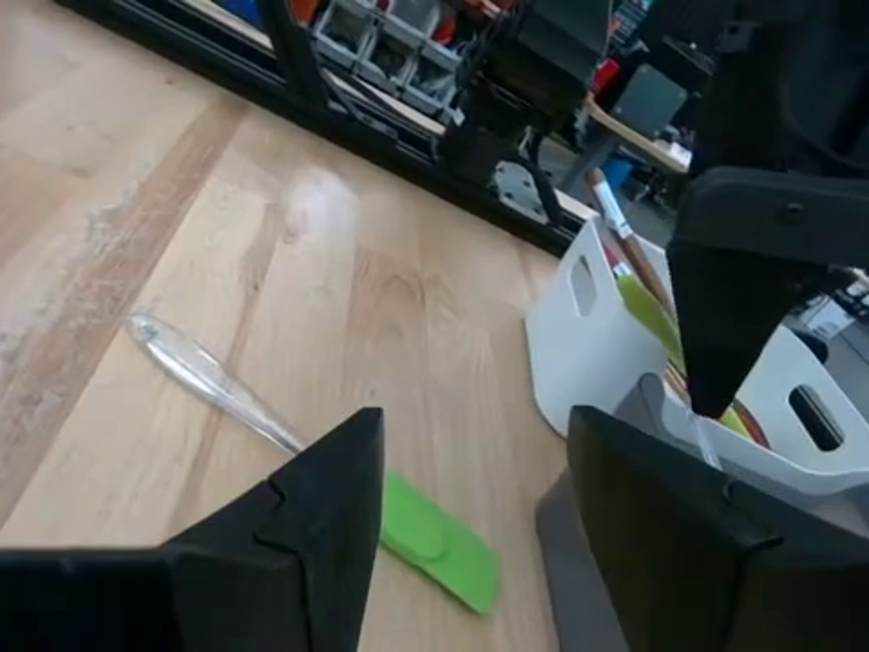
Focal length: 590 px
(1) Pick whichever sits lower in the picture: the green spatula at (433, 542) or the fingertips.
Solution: The green spatula at (433, 542)
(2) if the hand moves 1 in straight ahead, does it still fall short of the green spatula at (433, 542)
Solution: Yes
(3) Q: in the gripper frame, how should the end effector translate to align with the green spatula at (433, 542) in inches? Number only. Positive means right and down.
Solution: -0.2, 3.9
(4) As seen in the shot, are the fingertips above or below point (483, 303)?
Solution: Below
